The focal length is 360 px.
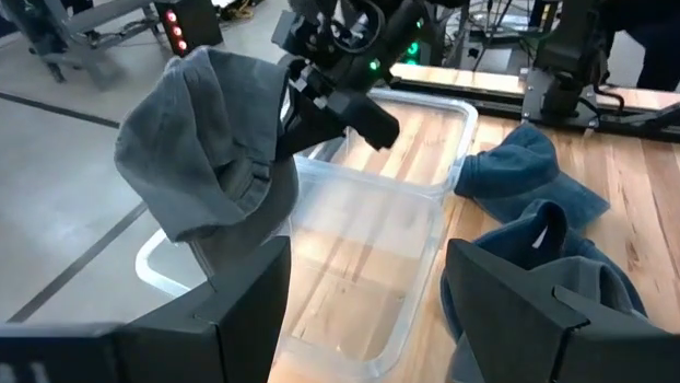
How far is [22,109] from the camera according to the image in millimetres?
2827

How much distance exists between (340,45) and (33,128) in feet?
10.56

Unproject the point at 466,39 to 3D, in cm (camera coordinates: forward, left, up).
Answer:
(256.6, -92.0, 110.3)

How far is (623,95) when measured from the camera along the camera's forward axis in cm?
70.9

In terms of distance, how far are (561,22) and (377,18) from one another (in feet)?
1.36

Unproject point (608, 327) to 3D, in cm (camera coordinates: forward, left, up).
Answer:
(5.8, -4.5, -2.3)

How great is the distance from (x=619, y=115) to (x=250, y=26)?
12.467 ft

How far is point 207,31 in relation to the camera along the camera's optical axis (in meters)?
3.34

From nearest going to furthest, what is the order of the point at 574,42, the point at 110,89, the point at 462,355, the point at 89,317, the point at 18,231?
1. the point at 462,355
2. the point at 574,42
3. the point at 89,317
4. the point at 18,231
5. the point at 110,89

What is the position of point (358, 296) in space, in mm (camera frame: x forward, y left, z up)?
(452, -23, -134)

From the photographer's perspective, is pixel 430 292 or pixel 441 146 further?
pixel 441 146

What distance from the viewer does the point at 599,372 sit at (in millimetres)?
52

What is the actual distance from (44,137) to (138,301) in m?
1.81

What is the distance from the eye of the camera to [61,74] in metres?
3.19

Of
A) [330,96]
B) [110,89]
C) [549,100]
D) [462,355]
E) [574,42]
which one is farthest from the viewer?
[110,89]

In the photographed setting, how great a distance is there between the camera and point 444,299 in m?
0.41

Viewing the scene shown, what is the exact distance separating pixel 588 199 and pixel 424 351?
0.31 m

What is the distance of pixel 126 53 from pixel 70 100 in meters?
0.88

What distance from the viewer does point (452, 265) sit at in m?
0.10

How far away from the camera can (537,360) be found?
0.07 meters

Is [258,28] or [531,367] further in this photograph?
[258,28]

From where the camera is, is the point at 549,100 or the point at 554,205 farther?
the point at 549,100

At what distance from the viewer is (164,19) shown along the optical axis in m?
3.11
